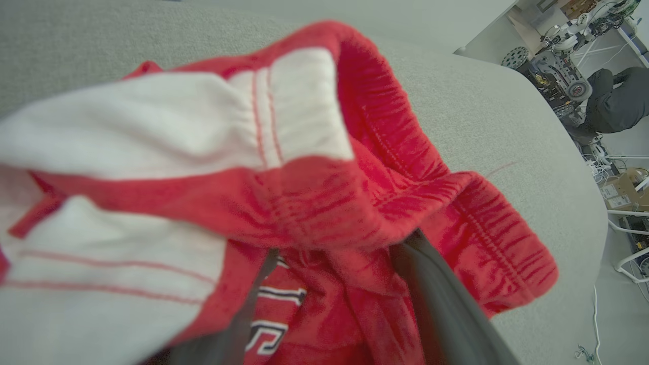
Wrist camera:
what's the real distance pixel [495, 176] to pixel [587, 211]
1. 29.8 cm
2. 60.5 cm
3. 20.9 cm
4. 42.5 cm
1. 29.8 cm
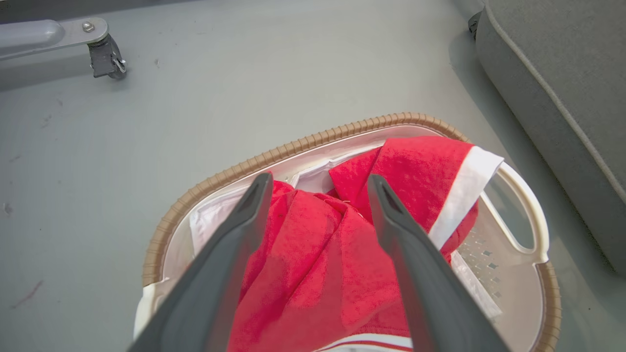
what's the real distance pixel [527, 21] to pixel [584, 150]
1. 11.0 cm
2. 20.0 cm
2. 20.0 cm
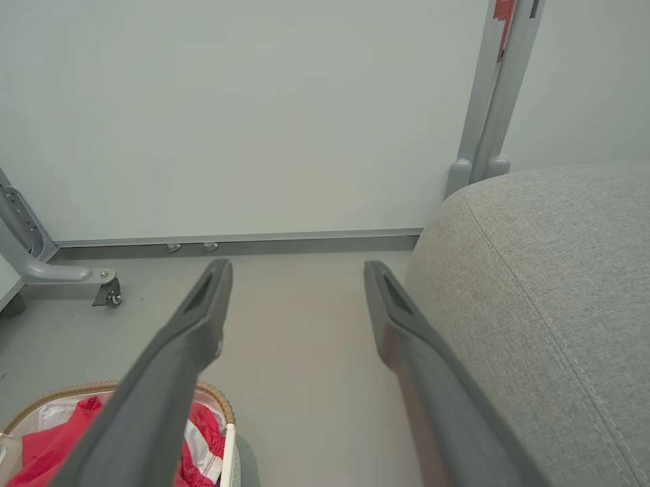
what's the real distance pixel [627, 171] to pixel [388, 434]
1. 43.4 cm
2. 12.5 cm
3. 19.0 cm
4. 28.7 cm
1. 43.4 cm
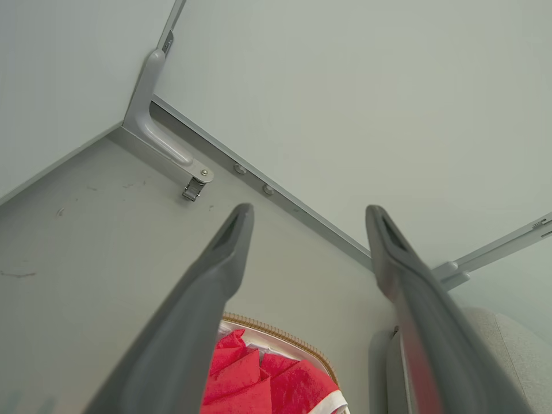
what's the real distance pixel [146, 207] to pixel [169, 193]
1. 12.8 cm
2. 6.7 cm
2. 6.7 cm
